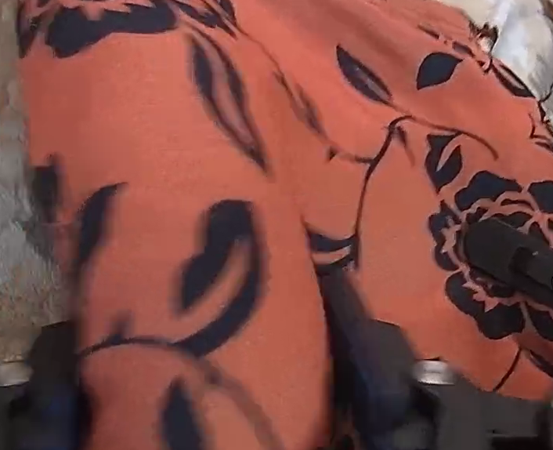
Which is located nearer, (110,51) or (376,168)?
(110,51)

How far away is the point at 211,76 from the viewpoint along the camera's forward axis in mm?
106

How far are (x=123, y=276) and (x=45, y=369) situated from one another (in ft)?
0.08

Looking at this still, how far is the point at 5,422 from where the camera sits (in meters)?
0.07

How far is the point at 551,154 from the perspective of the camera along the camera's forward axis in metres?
0.17

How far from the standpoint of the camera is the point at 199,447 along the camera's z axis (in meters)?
0.07

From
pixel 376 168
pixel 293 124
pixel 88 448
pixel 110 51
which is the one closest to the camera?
pixel 88 448

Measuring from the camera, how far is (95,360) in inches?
3.18

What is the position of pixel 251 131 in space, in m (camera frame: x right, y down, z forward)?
(-0.006, -0.021, 0.105)

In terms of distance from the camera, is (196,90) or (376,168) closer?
(196,90)

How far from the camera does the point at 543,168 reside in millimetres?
169

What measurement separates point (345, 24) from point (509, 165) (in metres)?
0.09

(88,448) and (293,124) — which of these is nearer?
(88,448)

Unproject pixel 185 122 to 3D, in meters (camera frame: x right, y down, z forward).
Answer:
(-0.019, -0.021, 0.097)

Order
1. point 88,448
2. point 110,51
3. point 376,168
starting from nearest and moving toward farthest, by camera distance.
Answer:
1. point 88,448
2. point 110,51
3. point 376,168

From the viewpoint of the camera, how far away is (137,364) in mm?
79

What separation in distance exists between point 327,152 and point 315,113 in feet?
0.05

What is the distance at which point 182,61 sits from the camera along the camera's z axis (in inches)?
4.09

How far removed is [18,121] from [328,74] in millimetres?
112

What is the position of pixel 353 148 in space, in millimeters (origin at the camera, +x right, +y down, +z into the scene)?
(25, -24, 154)

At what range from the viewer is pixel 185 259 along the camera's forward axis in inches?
3.37

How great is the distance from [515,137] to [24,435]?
0.19 metres
